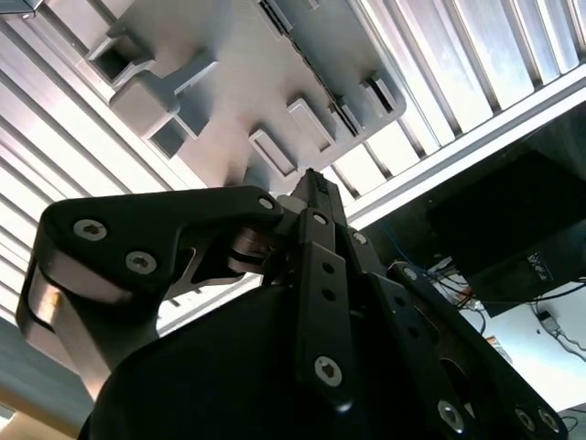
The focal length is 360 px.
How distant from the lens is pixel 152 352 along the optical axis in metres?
0.064

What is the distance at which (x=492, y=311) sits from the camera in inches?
44.89

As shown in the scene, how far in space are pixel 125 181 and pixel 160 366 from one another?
1.210ft

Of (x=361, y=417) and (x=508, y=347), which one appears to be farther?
(x=508, y=347)

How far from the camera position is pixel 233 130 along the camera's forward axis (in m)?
0.353

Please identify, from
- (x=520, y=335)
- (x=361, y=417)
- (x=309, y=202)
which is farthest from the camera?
(x=520, y=335)

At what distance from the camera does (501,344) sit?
1.451 m

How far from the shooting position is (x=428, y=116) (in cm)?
35.1

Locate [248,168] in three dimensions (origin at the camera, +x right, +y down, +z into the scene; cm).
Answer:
(-4.5, -5.0, 37.4)

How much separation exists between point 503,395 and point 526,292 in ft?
3.992

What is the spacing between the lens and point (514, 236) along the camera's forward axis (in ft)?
3.469

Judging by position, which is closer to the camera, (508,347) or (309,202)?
(309,202)

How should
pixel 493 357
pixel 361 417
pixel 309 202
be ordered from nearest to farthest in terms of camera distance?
pixel 361 417 → pixel 493 357 → pixel 309 202

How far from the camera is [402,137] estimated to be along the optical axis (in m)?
0.362

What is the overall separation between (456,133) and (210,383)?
366mm

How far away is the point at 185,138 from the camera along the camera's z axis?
1.175 feet

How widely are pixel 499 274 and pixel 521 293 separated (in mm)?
111

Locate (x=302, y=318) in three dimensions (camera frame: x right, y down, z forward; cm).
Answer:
(0.2, 2.1, 7.7)

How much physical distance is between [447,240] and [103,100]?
1138mm

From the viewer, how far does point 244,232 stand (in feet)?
0.370

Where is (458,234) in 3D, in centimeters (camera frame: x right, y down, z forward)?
(55.2, 5.7, 119.9)

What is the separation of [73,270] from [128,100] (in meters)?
0.157

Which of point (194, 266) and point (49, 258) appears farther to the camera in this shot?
point (194, 266)
